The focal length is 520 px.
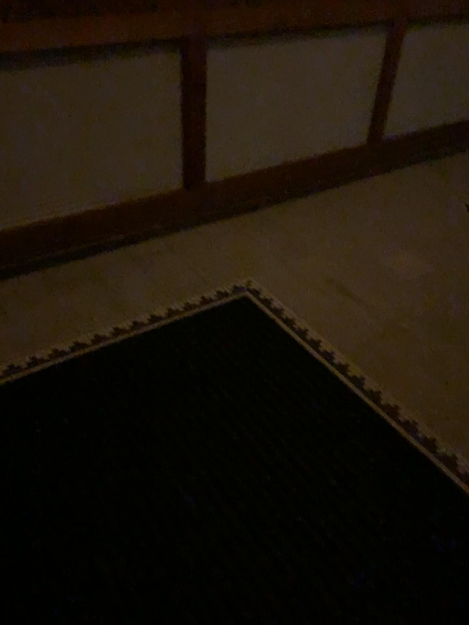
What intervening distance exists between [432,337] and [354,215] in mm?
1022

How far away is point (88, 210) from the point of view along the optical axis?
93.0 inches

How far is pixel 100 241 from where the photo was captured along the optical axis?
2453mm

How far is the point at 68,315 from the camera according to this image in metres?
2.06

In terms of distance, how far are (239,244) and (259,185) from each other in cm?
49

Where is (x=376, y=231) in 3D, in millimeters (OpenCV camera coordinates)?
(746, -387, 2719)

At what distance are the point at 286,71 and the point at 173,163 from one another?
0.74 m

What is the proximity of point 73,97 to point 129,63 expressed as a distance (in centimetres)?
27

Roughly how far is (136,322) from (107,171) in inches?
29.3

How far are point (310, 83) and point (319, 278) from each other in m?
1.11

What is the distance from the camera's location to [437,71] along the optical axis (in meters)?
3.28

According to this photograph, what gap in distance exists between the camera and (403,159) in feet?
11.1

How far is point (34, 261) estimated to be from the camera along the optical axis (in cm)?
232

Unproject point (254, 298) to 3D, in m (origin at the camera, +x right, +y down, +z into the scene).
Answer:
(0.09, -0.03, 2.21)

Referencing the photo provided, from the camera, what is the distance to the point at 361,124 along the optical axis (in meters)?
3.09

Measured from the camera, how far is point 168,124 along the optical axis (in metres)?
2.37

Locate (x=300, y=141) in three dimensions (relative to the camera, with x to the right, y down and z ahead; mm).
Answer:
(374, -919, 2908)

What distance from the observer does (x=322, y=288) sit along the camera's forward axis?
7.49 ft
